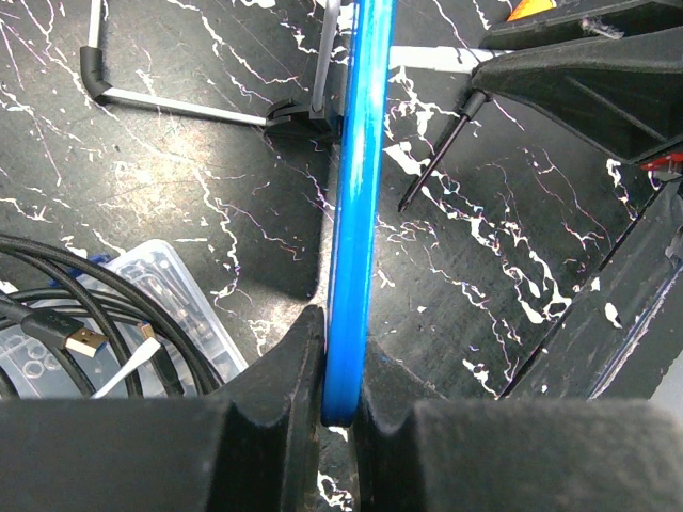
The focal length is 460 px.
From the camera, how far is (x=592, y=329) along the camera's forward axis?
37.7 cm

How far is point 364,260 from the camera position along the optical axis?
0.086 m

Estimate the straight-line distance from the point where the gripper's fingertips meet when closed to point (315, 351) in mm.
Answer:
46

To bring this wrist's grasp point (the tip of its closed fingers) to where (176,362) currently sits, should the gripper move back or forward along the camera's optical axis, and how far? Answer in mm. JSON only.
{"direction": "forward", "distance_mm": 86}

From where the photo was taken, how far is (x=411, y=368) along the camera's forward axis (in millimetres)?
321

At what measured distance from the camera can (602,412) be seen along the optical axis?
3.3 centimetres

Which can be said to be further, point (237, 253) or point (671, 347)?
point (671, 347)

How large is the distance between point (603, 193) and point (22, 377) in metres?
0.423

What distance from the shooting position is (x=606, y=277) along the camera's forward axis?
38.1cm

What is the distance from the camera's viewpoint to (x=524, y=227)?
0.352m

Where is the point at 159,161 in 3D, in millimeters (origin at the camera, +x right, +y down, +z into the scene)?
(-104, -54, 264)

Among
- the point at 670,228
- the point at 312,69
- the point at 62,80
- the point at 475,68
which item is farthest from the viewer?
the point at 670,228

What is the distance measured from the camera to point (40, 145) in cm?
24.4

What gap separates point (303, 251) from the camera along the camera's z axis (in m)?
0.294

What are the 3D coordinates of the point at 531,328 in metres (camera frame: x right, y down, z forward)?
(0.147, 0.056, 0.356)

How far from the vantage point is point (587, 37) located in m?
0.178

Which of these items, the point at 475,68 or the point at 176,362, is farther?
the point at 176,362

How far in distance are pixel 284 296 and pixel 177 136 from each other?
114 millimetres

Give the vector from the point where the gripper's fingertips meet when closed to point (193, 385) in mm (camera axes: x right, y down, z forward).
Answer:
(-72, 47, 85)

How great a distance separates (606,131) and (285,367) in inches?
7.32

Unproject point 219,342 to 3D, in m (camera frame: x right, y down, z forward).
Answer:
(-0.065, 0.047, 0.246)

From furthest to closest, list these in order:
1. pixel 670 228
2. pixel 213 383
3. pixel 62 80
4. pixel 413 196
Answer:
pixel 670 228 > pixel 413 196 > pixel 62 80 > pixel 213 383

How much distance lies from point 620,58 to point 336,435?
0.256 meters

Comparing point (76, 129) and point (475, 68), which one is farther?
point (76, 129)

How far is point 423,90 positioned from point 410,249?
0.363ft

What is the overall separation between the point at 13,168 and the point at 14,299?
0.083 m

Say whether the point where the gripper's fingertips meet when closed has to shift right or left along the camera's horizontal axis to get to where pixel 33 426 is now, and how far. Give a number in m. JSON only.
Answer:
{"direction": "left", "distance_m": 0.019}
